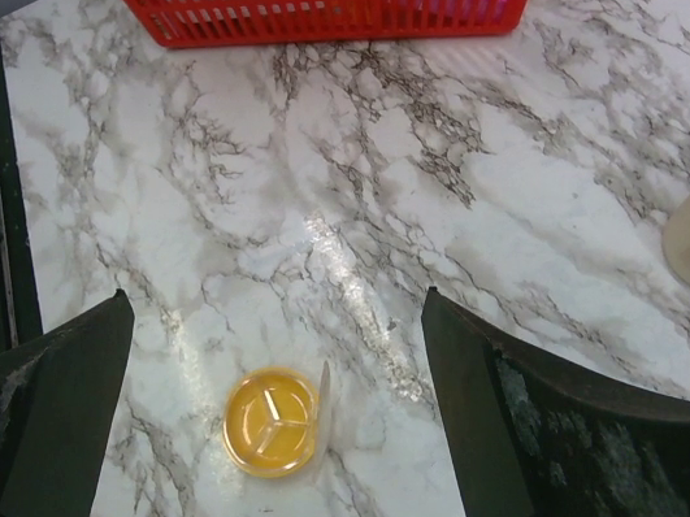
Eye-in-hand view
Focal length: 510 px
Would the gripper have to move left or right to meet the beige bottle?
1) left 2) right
2)
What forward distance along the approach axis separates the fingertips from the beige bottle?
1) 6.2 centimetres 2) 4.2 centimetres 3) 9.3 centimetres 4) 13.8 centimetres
4)
